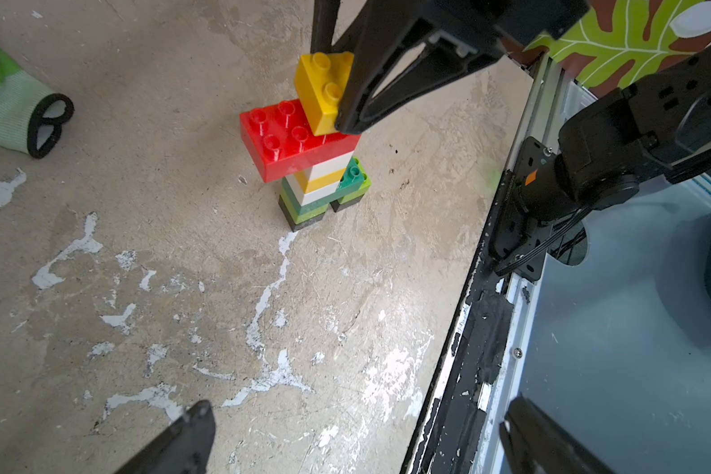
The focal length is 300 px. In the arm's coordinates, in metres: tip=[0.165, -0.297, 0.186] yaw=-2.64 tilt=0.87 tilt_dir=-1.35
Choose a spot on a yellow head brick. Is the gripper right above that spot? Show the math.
Yellow head brick: pixel (323, 71)
Going straight down, the gripper lands at: (299, 386)
Offset right in the picture ≈ -0.019 m, ignoring height (the point only appears right of the landing spot because of the viewpoint)
Offset up in the picture ≈ 0.143 m
Picture right, in the arm's axes = (cos(yaw), sin(yaw)) = (cos(-2.64), sin(-2.64)) = (-0.877, -0.481)
Picture up, in the arm's axes = (-sin(yaw), cos(yaw)) = (0.481, -0.877)
Move = offset right · picture right + offset up · picture up = -0.019 · (-0.877, -0.481) + 0.143 · (0.481, -0.877) = (0.085, -0.116) m
Target = tip + move = (0.165, -0.297) + (0.085, -0.116) = (0.250, -0.413) m
Distance to move = √(0.085² + (-0.116)²) = 0.144 m
Lined up (within 0.02 m)? 0.144 ≥ 0.02, so no
